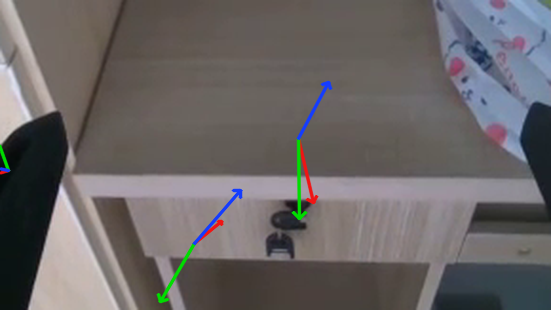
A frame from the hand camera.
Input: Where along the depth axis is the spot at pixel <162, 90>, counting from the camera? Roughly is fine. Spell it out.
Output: fifty-one centimetres
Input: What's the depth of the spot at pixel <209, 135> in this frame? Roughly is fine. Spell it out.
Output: forty-eight centimetres
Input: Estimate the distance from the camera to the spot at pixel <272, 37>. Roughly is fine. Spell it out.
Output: fifty-five centimetres
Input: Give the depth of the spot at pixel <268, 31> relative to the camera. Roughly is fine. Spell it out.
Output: fifty-five centimetres
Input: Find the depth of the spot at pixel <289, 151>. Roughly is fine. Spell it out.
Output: forty-seven centimetres
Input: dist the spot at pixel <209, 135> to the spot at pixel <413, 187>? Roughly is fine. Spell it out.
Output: fifteen centimetres
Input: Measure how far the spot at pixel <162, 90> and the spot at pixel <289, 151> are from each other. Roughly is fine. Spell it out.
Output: twelve centimetres
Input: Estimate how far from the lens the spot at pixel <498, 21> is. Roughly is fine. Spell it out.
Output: forty-four centimetres
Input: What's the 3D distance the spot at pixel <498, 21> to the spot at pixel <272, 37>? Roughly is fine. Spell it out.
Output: nineteen centimetres
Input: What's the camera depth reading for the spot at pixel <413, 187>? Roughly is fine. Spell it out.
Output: forty-five centimetres
